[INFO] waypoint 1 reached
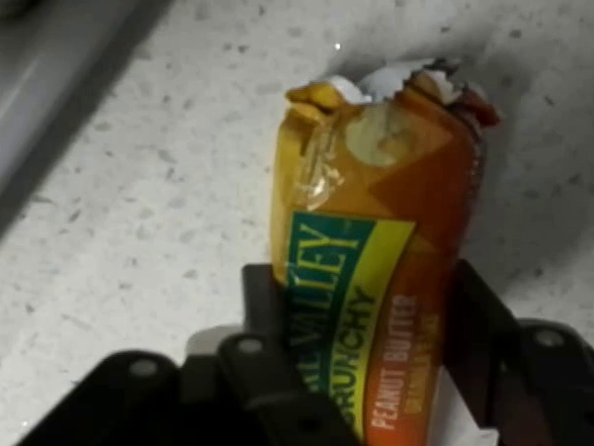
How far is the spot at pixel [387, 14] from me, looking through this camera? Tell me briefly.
I'd estimate 16.2 centimetres.
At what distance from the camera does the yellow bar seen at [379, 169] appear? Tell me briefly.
Somewhere near 14.2 centimetres.
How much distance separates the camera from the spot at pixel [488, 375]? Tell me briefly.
Around 13.8 centimetres.
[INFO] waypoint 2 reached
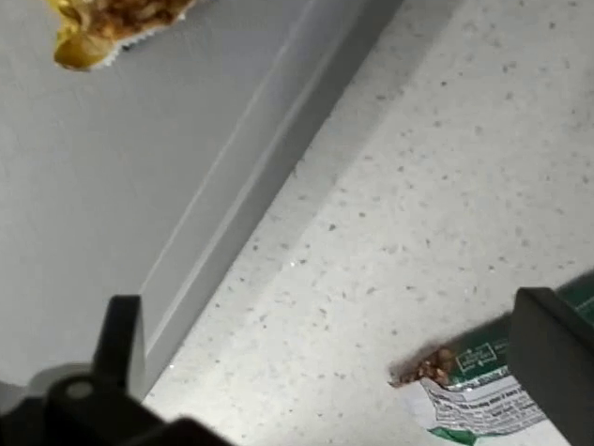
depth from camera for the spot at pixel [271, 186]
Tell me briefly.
23.2 centimetres or so.
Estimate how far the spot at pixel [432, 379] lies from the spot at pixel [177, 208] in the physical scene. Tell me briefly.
Around 12.5 centimetres, point to point.
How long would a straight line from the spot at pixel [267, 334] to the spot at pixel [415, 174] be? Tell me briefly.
The distance is about 8.7 centimetres.
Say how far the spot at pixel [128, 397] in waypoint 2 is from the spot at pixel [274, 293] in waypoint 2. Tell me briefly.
About 16.6 centimetres, straight-line.
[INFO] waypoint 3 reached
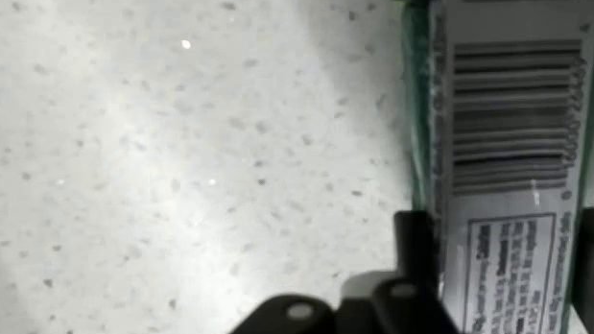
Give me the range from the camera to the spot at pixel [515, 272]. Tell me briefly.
Depth: 15.1 centimetres.
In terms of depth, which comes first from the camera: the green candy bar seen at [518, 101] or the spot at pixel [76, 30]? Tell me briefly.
The green candy bar seen at [518, 101] is in front.
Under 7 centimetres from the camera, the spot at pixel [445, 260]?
Nope.
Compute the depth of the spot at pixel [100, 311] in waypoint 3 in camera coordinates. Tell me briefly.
That's 20.0 centimetres.
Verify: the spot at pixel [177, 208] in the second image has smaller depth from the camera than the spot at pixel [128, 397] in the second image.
Nope.
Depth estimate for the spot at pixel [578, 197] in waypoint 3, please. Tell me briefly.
Looks like 14.5 centimetres.
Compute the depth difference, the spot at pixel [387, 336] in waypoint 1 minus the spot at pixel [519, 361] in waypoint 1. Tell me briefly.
About 3.4 centimetres further away.
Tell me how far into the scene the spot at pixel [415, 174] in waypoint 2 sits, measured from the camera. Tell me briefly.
That's 25.7 centimetres.
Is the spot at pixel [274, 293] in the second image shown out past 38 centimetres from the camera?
Nope.
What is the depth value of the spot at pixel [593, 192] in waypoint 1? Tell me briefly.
The depth is 17.9 centimetres.
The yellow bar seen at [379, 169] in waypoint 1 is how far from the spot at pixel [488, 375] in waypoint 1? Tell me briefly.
The distance is about 4.3 centimetres.
